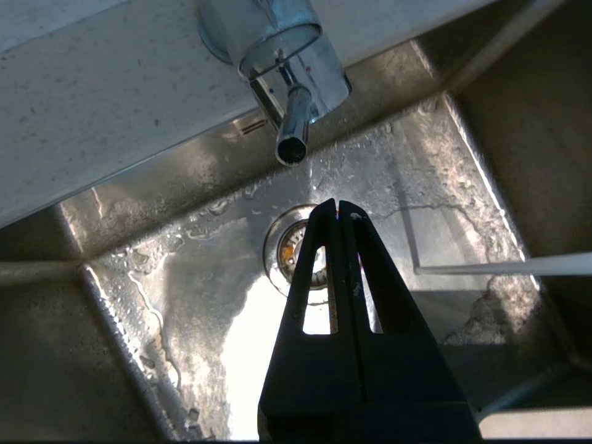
**Question:** For this image, determine the depth of the point at (x=42, y=193).
A: 22.8cm
B: 45.4cm
**Answer:** A

**Question:** Give the 3D distance separating the point at (x=103, y=82) and the point at (x=572, y=115).
A: 18.8cm
B: 10.9cm
C: 55.6cm
D: 32.3cm
**Answer:** D

**Question:** Depth reading at the point at (x=166, y=317)?
A: 19.2cm
B: 63.3cm
C: 28.6cm
D: 42.6cm
**Answer:** D

**Question:** Relative to the camera, is the point at (x=285, y=72) nearer than the point at (x=572, y=115)?
A: No
B: Yes
**Answer:** B

**Question:** Let me know the depth of the point at (x=102, y=378).
A: 19.1cm
B: 9.5cm
C: 38.7cm
**Answer:** C

**Question:** How far does the point at (x=65, y=175) lie from the point of view of this shot?
A: 23.0cm
B: 13.5cm
C: 8.0cm
D: 38.9cm
**Answer:** A

